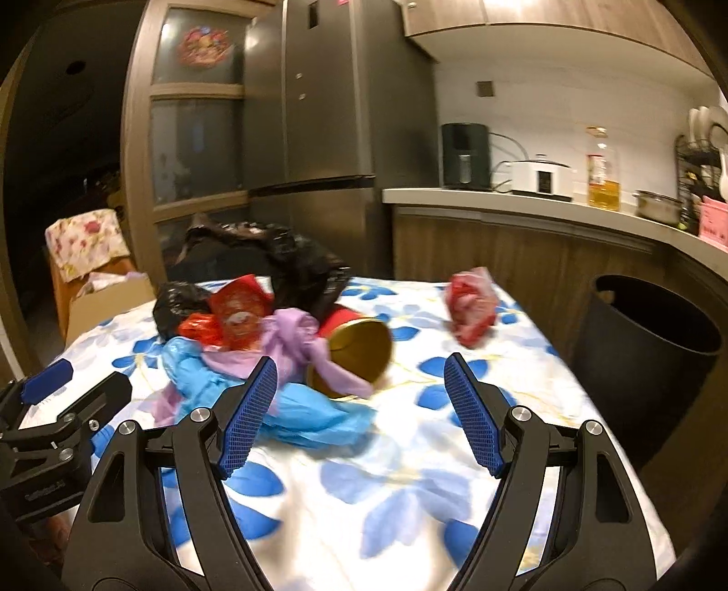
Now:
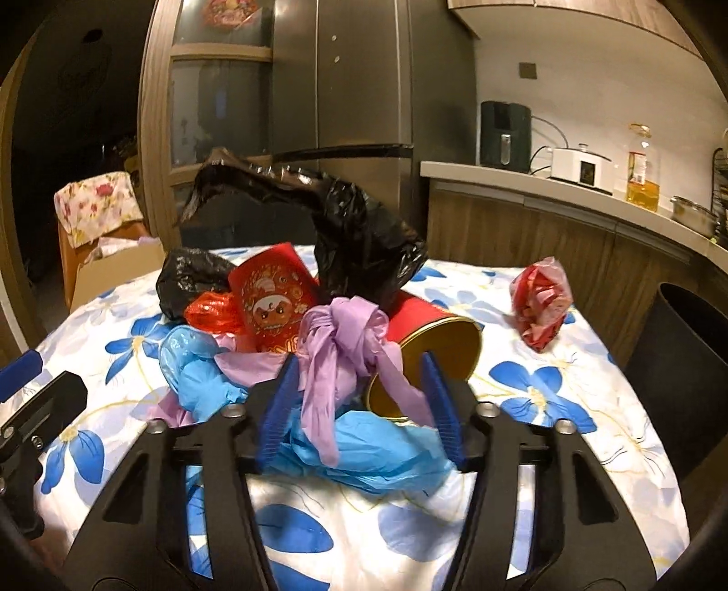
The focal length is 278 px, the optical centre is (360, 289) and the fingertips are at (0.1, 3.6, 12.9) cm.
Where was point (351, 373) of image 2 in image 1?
[293, 360]
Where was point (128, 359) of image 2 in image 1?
[132, 370]
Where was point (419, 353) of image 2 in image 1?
[340, 346]
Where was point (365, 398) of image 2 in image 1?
[305, 378]
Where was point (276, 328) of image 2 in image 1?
[244, 334]
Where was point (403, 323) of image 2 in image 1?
[330, 325]
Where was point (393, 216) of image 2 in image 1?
[322, 249]
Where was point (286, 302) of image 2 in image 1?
[250, 316]
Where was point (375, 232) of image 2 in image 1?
[308, 263]
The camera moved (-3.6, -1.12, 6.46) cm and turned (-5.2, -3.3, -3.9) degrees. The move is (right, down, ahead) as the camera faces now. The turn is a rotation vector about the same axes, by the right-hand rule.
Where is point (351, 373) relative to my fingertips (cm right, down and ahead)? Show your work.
In image 1: (293, 360)
Lens distortion: too large to triangulate
Depth by eye ≈ 12.7 cm
Right of the camera ≈ -0.4 cm
Down from the camera ≈ 4.0 cm
Offset = (right, down, depth) − fingertips = (-0.4, 4.0, 12.7) − (0.1, 3.6, 12.9) = (-0.5, 0.4, -0.2) cm
Between the fingers? yes
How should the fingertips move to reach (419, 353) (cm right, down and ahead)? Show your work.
In image 1: (340, 346)
Lens distortion: small
With the camera's turn undone = (340, 346) rotated by (5.2, 3.3, 3.9) degrees = (353, 319)
Disparity in x = 353 − 419 = -66 px
Pixels from centre = 353 − 360 = -7 px
Depth = (focal length × move right − pixels from centre × move ahead) ÷ disparity = (278 × (-3.6) − (-7) × 6.46) ÷ (-66) = (-1000.8 − (-45.22)) ÷ (-66) = -955.58 ÷ (-66) = 14.5 cm
Right of the camera ≈ 3.2 cm
Down from the camera ≈ 3.5 cm
Offset = (right, down, depth) − fingertips = (3.2, 3.5, 14.5) − (0.1, 3.6, 12.9) = (3.1, -0.1, 1.6) cm
Between the fingers? no
